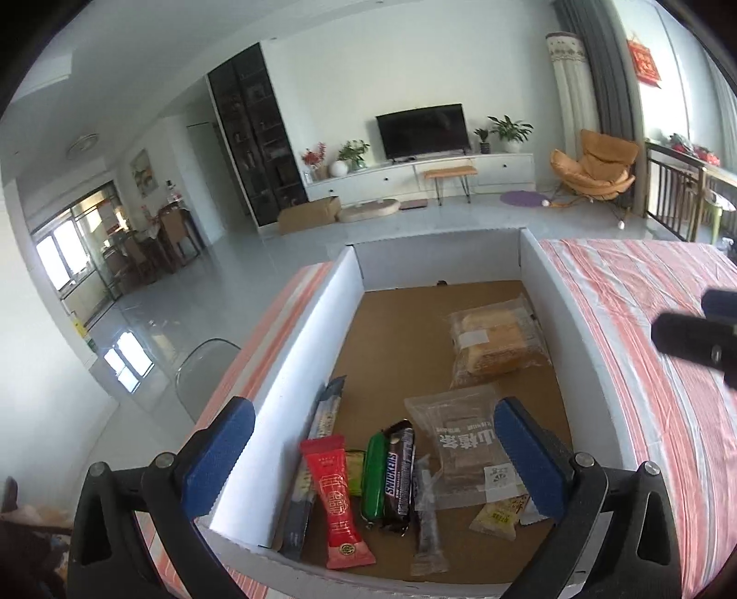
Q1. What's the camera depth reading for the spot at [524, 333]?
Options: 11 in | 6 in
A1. 11 in

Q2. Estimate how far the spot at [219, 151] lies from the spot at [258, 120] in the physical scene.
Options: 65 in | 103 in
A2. 65 in

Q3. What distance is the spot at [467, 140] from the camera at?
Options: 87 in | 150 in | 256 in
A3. 87 in

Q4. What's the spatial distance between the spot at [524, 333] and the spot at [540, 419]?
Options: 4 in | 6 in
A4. 4 in

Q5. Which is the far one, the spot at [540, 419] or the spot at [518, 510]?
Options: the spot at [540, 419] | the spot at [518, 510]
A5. the spot at [540, 419]

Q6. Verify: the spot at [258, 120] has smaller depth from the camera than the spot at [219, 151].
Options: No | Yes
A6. Yes

